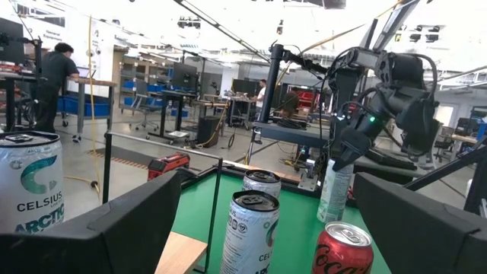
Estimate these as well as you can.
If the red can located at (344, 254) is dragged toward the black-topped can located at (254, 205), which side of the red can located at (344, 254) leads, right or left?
Left.
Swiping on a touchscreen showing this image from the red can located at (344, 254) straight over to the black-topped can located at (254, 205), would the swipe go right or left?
Left.
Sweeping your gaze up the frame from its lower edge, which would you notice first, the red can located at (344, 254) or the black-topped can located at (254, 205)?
The red can.
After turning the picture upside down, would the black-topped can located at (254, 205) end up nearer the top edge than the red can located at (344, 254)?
No.
